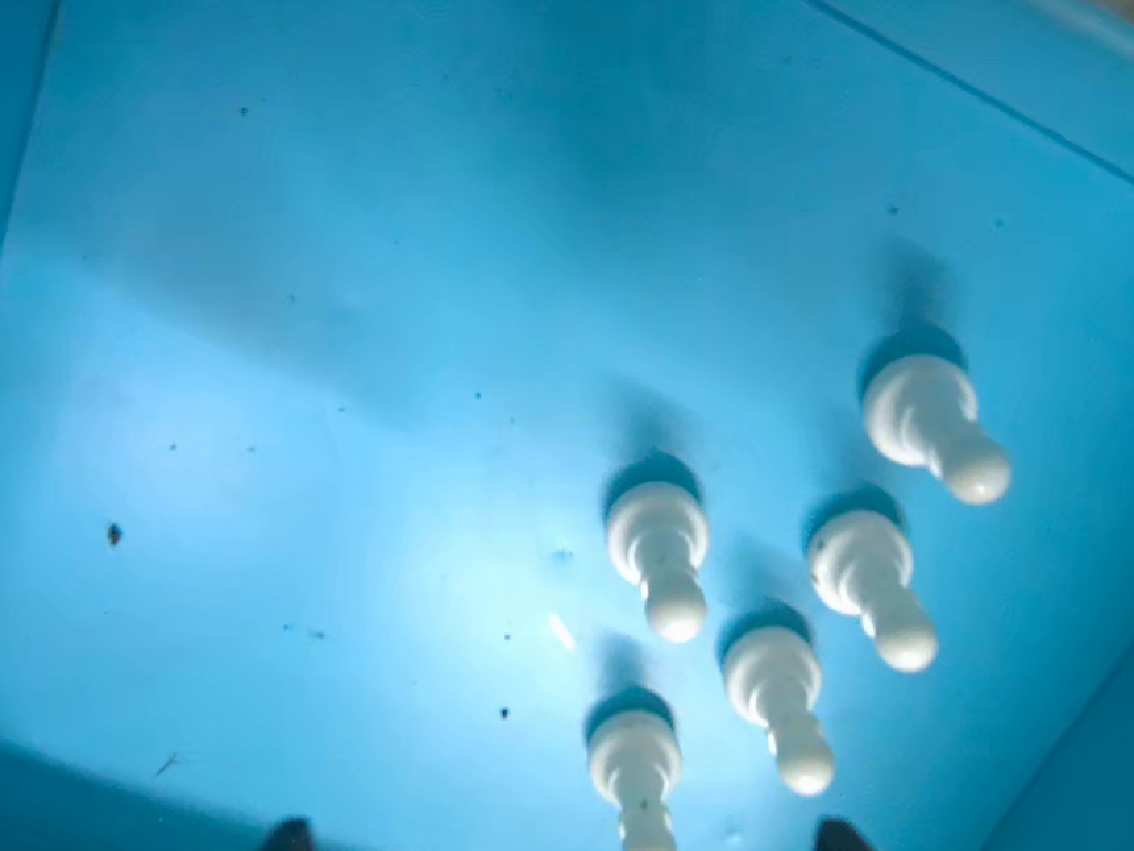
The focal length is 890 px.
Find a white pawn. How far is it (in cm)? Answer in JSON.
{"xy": [916, 403], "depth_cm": 12.6}
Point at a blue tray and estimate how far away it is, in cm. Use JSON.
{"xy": [319, 128], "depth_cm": 11.7}
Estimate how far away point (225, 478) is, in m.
0.133
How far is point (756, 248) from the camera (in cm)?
12.5
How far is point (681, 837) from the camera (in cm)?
15.9
